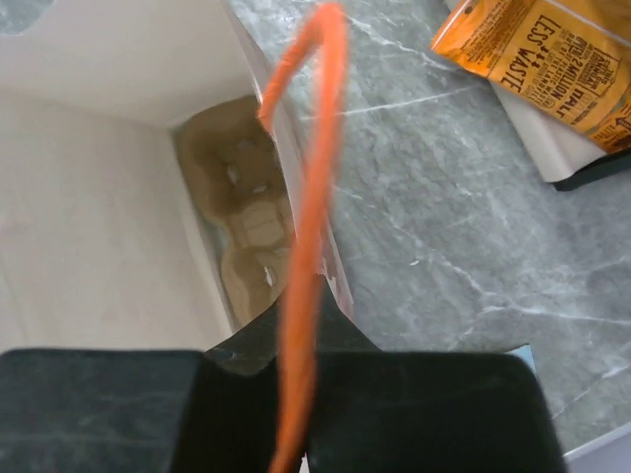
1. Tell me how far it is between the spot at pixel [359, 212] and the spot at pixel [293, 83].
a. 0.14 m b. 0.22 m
a. 0.14 m
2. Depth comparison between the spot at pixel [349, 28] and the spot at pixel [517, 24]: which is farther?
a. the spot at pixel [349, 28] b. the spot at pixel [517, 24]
a. the spot at pixel [349, 28]
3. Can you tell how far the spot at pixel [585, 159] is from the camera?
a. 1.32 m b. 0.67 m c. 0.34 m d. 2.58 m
c. 0.34 m
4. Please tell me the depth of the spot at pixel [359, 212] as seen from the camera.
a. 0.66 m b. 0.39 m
b. 0.39 m
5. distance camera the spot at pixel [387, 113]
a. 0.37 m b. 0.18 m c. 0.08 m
a. 0.37 m
